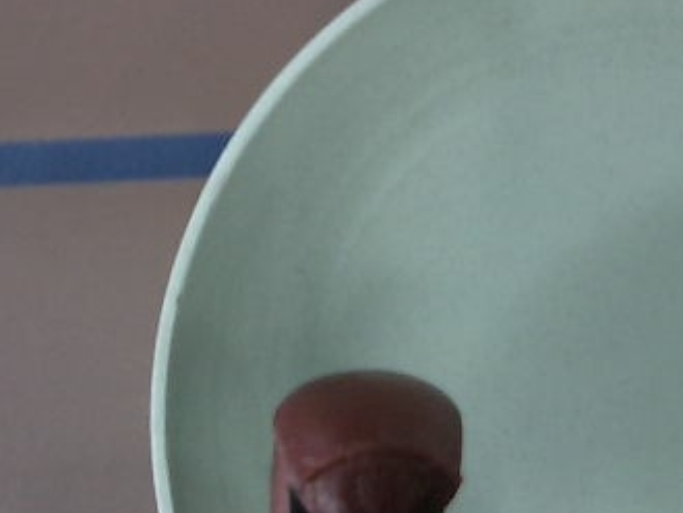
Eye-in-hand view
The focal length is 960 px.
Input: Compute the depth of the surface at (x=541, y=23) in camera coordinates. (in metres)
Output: 0.192 m
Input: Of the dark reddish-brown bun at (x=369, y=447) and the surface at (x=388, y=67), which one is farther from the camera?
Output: The surface at (x=388, y=67)
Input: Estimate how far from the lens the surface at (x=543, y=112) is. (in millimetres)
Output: 200 mm
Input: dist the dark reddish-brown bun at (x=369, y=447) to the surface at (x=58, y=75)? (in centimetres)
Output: 10.7 cm
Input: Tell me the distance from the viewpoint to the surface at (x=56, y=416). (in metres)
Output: 0.204 m
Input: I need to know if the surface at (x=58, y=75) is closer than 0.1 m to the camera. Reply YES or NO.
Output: NO
